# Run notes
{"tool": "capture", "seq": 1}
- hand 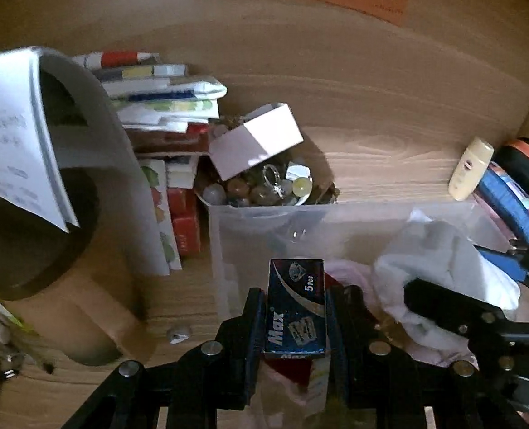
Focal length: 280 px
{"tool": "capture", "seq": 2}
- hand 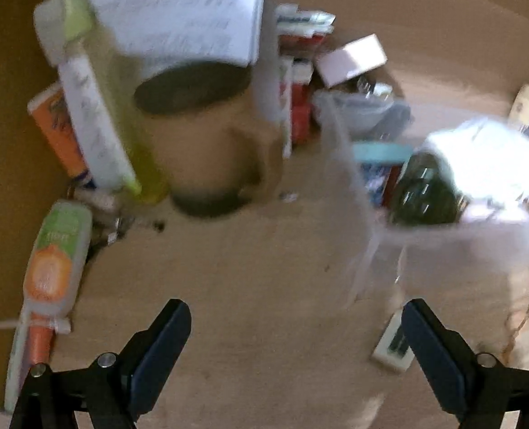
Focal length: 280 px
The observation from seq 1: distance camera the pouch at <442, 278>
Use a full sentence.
Along the camera's viewing axis, the pouch at <442, 278> is 11.2 cm out.
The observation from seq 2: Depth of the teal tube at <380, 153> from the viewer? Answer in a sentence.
The camera's distance to the teal tube at <380, 153> comes out to 21.5 cm.
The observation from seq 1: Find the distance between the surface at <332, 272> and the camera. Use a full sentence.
The surface at <332, 272> appears at a camera distance of 20.1 cm.
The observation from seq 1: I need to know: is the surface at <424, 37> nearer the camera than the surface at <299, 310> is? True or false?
False
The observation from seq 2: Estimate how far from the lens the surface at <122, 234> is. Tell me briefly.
The depth of the surface at <122, 234> is 23.7 cm.
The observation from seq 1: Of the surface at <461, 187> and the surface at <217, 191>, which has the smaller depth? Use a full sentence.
Of the surface at <217, 191> and the surface at <461, 187>, the one nearer the lens is the surface at <217, 191>.
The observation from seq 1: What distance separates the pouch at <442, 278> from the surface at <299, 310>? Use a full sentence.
Between the pouch at <442, 278> and the surface at <299, 310>, the distance is 7.1 cm.
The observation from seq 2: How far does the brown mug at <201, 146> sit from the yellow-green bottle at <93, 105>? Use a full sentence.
The real-world distance between the yellow-green bottle at <93, 105> and the brown mug at <201, 146> is approximately 9.7 cm.
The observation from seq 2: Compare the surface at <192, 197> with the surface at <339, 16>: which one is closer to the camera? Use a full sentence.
When the surface at <192, 197> and the surface at <339, 16> are compared by distance to the camera, the closer is the surface at <192, 197>.
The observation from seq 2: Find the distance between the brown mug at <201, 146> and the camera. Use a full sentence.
The z-distance from the camera to the brown mug at <201, 146> is 18.4 cm.
